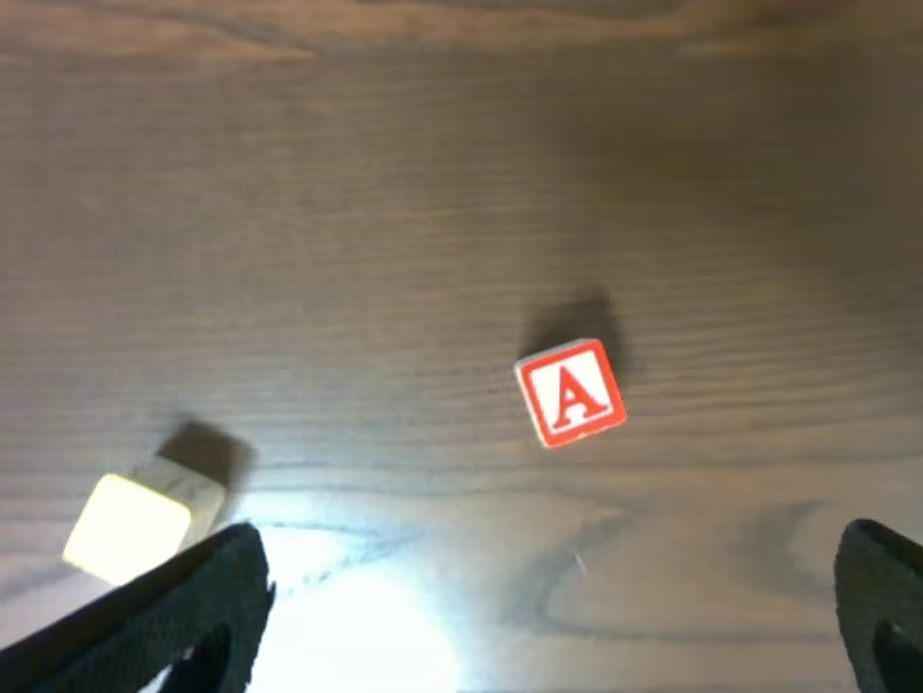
forward gap from the jaw tips along the approach axis to the block at pixel (568, 382) ... 0.114 m
hand lateral shift for the block at pixel (568, 382) ... right 0.008 m
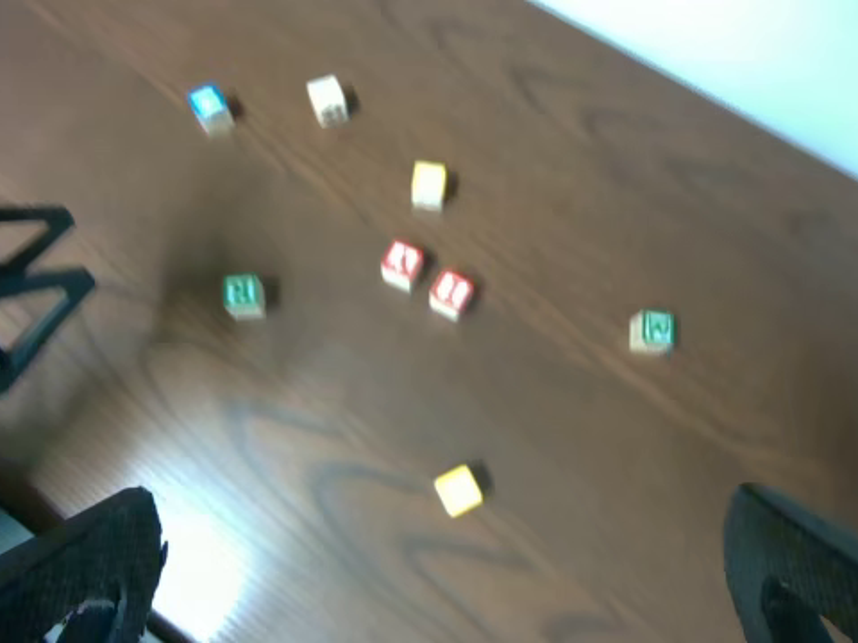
forward gap from the jaw tips along the approach axis to the yellow block at pixel (460, 492) ... 0.303 m
hand lateral shift for the yellow block at pixel (460, 492) ... right 0.021 m
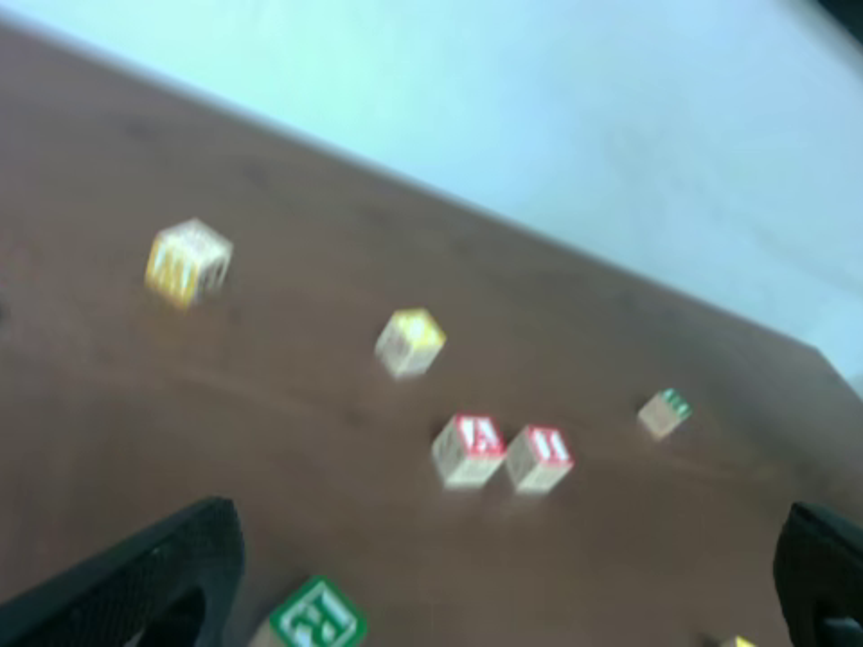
forward gap from the jaw tips along the approach axis to the green block at pixel (313, 617) ... 0.079 m
hand lateral shift for the green block at pixel (313, 617) ... left 0.072 m
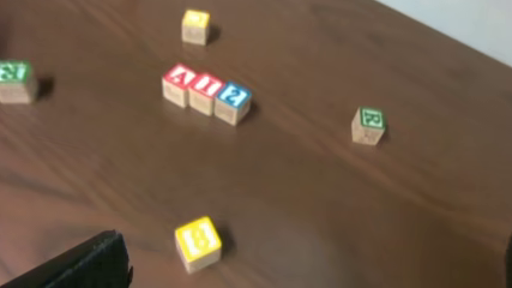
forward gap from the jaw tips along the approach axis to the green block at pixel (11, 71) ... 0.294 m
hand lateral shift for the green block at pixel (11, 71) ... left 0.300 m
